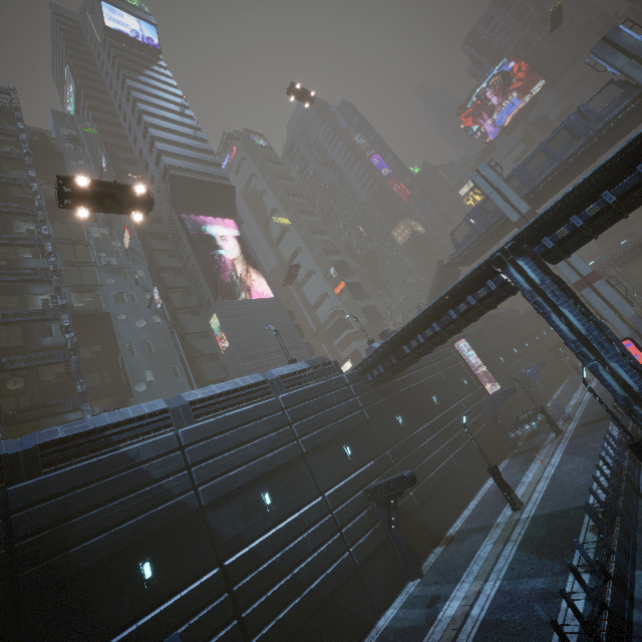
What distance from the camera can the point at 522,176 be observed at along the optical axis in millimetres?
36469

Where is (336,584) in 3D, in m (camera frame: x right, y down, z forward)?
(0.74, 12.48, 15.22)

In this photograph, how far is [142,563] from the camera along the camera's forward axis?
12.2m

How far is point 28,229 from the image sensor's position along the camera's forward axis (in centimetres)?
3089

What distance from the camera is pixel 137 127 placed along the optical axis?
46.1 m

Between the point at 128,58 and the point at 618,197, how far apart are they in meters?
68.4

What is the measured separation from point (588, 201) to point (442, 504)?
19674 millimetres

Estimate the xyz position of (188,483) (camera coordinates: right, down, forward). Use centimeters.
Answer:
(-596, 727, 1440)

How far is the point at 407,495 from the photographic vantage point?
20.6 meters

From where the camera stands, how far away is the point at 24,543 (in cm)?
1083

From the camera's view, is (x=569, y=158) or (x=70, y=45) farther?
(x=70, y=45)

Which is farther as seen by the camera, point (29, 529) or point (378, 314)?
point (378, 314)

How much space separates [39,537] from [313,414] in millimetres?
13240

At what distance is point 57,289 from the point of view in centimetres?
2761

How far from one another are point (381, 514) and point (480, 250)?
119 ft

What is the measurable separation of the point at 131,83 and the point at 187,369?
45.2 m

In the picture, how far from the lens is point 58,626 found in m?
10.3

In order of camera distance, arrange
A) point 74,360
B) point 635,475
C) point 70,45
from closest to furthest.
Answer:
point 635,475, point 74,360, point 70,45

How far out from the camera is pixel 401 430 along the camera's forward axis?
78.3 feet

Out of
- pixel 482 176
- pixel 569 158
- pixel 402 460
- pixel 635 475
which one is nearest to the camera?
pixel 635 475

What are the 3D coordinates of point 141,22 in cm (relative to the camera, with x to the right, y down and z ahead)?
(-3171, -5285, 5684)

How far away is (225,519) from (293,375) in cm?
944

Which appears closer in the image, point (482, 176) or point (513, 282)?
point (513, 282)
